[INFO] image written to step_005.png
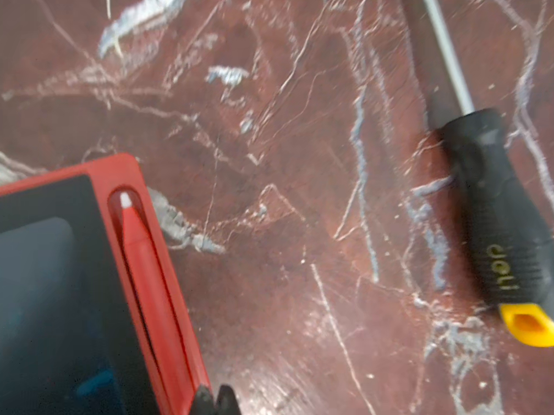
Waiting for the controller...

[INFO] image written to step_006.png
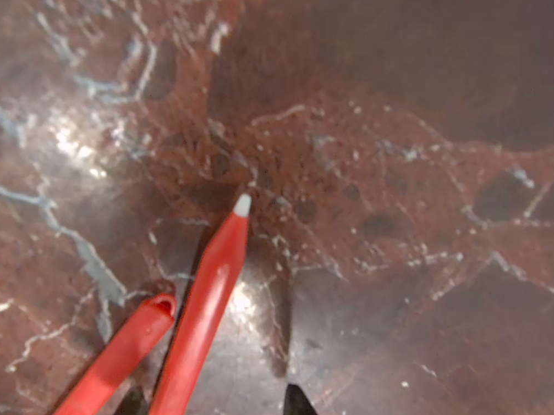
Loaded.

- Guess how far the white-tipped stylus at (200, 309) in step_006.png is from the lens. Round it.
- 8 centimeters
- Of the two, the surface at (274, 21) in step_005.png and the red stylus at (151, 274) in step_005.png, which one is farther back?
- The surface at (274, 21) in step_005.png
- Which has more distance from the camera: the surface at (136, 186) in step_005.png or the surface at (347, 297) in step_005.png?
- The surface at (347, 297) in step_005.png
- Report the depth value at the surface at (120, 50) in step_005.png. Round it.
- 12 centimeters
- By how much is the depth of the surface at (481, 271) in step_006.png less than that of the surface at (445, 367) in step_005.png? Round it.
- 6 centimeters
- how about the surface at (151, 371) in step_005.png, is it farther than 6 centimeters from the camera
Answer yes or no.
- Yes
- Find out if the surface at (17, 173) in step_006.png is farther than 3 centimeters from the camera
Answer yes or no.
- Yes
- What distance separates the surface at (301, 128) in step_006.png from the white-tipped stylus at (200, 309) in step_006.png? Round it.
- 4 centimeters
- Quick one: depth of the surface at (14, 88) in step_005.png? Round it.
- 10 centimeters
